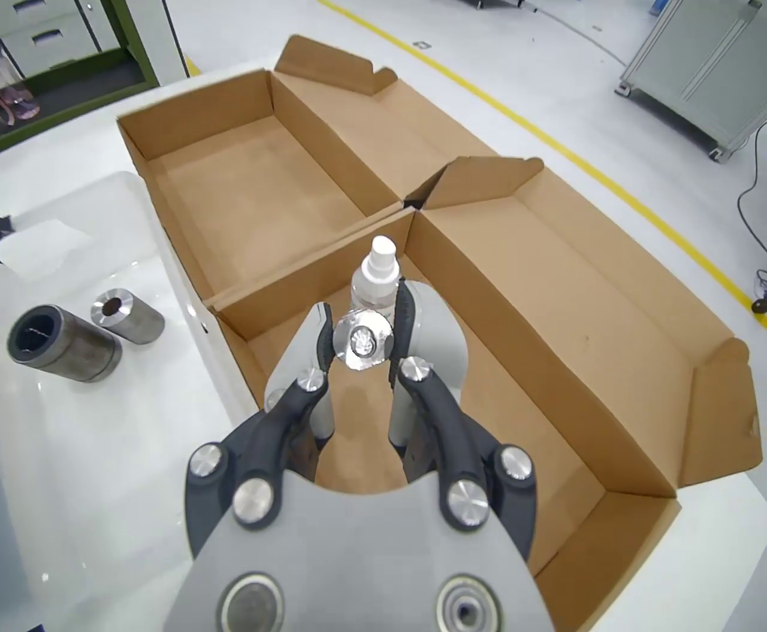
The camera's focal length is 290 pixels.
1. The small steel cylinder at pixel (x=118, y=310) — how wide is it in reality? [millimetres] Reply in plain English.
Something like 40 millimeters.
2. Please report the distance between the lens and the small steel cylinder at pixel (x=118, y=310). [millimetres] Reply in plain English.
256 millimeters or so.
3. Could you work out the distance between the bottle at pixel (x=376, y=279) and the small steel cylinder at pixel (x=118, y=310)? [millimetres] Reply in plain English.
roughly 244 millimeters
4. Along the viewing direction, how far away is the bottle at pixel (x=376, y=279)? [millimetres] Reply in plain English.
The bottle at pixel (x=376, y=279) sits about 195 millimeters away.
